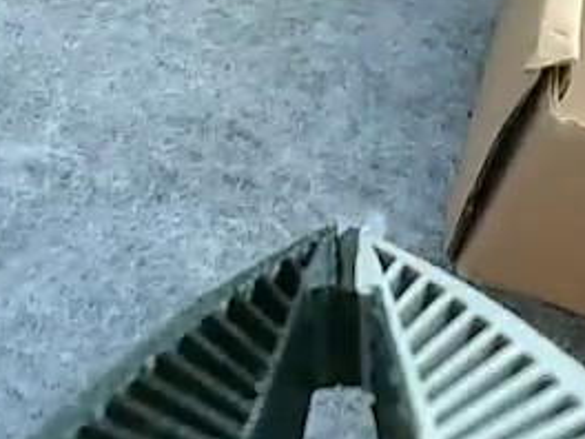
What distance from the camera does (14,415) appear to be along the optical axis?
0.166 m

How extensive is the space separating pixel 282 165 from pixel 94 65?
0.041m

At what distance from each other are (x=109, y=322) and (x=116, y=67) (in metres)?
0.052

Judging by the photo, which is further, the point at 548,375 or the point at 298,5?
the point at 298,5

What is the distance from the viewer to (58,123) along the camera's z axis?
0.189m

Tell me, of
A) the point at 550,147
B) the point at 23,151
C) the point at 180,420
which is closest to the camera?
the point at 180,420

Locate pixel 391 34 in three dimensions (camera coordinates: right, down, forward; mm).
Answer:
(21, -40, 213)

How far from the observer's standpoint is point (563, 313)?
188 mm

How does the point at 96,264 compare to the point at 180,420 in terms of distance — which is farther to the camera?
the point at 96,264

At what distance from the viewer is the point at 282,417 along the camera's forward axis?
108 mm

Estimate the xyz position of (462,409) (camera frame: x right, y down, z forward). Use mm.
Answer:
(16, 18, 96)

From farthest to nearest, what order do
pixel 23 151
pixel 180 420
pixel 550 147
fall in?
pixel 23 151
pixel 550 147
pixel 180 420

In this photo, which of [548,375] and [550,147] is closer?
[548,375]

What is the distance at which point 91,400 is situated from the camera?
0.326 ft

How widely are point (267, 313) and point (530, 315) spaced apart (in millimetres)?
86

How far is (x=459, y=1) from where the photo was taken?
0.220 metres

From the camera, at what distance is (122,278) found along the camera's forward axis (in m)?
0.178

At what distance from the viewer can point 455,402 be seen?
0.097 meters

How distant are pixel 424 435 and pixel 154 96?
11.7 cm

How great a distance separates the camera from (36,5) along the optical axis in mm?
200

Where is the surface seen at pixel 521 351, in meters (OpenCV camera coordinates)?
(0.023, 0.013, 0.102)

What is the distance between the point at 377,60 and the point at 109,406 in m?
0.127

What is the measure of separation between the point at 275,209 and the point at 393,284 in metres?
0.075
